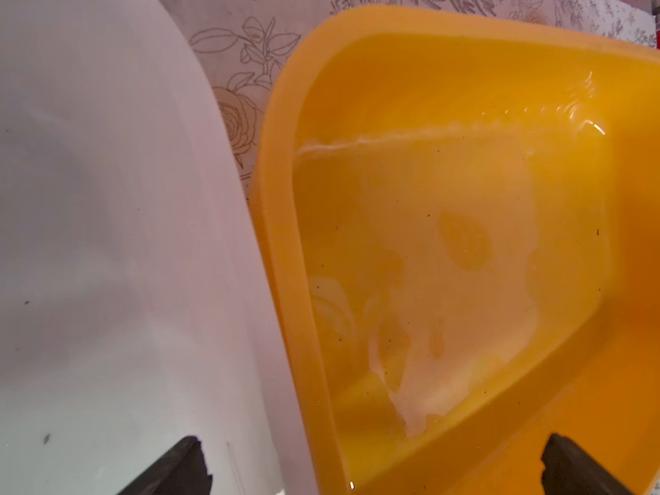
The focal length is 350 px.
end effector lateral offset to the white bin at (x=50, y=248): Left 4 inches.
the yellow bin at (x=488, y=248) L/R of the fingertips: Right.
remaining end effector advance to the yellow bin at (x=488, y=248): 5 inches.
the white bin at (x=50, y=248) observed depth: 4 inches.
